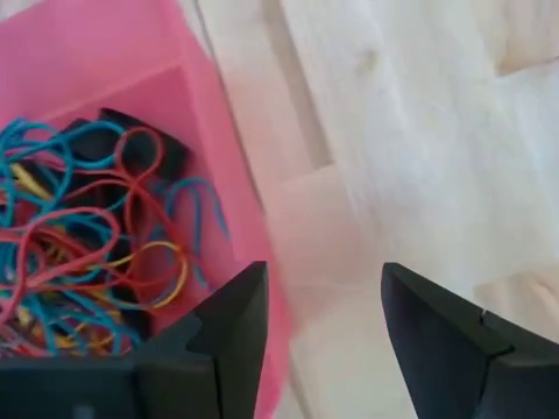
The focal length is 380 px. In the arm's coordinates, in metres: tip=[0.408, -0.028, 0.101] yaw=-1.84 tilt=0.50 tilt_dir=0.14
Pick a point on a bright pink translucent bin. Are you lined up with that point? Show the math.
Bright pink translucent bin: pixel (80, 56)
Where the gripper would land: (348, 267)
Offset right in the picture ≈ -0.144 m
Offset up in the picture ≈ 0.118 m
Picture right, in the arm's axes = (cos(yaw), sin(yaw)) = (cos(-1.84), sin(-1.84)) = (-0.266, -0.964)
Picture up, in the arm's axes = (-sin(yaw), cos(yaw)) = (0.964, -0.266)
Move = offset right × picture right + offset up × picture up = -0.144 × (-0.266, -0.964) + 0.118 × (0.964, -0.266) = (0.152, 0.107) m
New position = tip + move = (0.408, -0.028) + (0.152, 0.107) = (0.560, 0.079) m
Distance to move = √(0.152² + 0.107²) = 0.186 m
Lined up (within 0.02 m)? 0.186 ≥ 0.02, so no
